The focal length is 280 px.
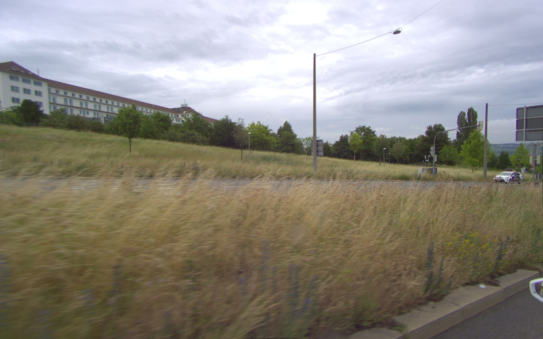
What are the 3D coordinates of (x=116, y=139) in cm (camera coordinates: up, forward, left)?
(418, 3794, 2134)

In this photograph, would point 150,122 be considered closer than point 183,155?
No

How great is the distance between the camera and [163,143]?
4178 cm

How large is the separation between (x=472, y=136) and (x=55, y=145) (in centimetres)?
6079

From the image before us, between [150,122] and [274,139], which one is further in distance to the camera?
[274,139]

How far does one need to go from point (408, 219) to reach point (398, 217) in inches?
6.5

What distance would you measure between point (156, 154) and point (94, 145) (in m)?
6.38

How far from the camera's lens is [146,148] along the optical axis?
34.0 metres

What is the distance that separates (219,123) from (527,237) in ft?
239

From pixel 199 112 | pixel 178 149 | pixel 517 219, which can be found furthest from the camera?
pixel 199 112

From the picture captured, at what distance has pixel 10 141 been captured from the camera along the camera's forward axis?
26.1m

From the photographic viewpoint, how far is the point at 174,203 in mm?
3663

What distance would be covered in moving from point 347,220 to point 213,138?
77261mm

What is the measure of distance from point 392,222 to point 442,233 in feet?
2.61

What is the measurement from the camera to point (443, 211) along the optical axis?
5.24 metres

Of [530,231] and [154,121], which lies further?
[154,121]

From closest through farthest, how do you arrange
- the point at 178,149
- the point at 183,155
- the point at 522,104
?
the point at 522,104 → the point at 183,155 → the point at 178,149

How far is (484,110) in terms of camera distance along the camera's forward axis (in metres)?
41.1

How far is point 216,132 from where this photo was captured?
7809 centimetres

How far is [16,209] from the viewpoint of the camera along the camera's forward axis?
312 cm

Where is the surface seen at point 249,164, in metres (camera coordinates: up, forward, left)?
(0.65, 27.20, 2.32)

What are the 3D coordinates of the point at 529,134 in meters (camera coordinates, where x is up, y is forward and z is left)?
(1.67, 13.05, -11.97)

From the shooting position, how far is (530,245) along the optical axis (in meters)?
4.12
